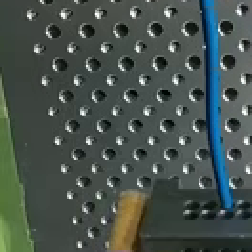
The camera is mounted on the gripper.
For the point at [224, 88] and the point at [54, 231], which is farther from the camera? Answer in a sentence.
Of the point at [224, 88] and the point at [54, 231], the more distant from the viewpoint is the point at [54, 231].

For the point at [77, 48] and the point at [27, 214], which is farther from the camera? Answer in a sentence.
Of the point at [77, 48] and the point at [27, 214], the more distant from the viewpoint is the point at [27, 214].

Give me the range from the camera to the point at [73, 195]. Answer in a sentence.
The z-distance from the camera to the point at [73, 195] is 40 cm.

